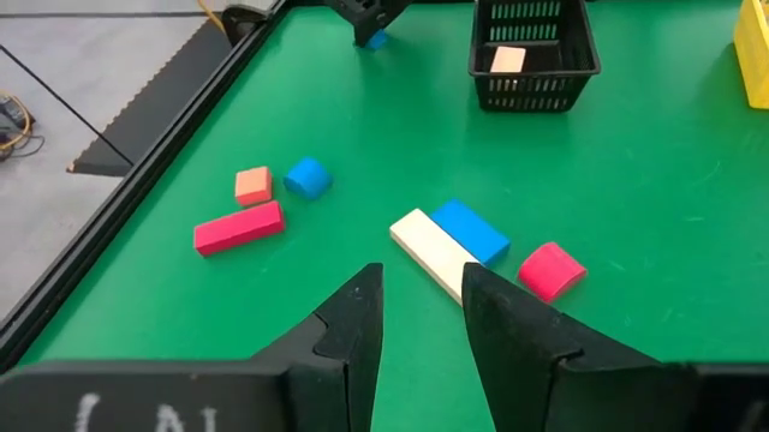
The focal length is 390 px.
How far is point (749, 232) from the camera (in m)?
0.278
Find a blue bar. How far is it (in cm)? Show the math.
Location: (471, 231)
Edge pixels: (442, 205), (499, 255)
Size in the image = √((499 − 442)² + (255 − 205)²) = 76 px
True size ≈ 6.1 cm
Depth = focal length × true size ÷ size in the image = 390 × 6.1 ÷ 76 = 31.3 cm
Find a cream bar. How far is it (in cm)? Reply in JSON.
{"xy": [428, 250], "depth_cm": 29.0}
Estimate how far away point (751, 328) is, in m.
0.239
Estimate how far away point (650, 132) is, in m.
0.349
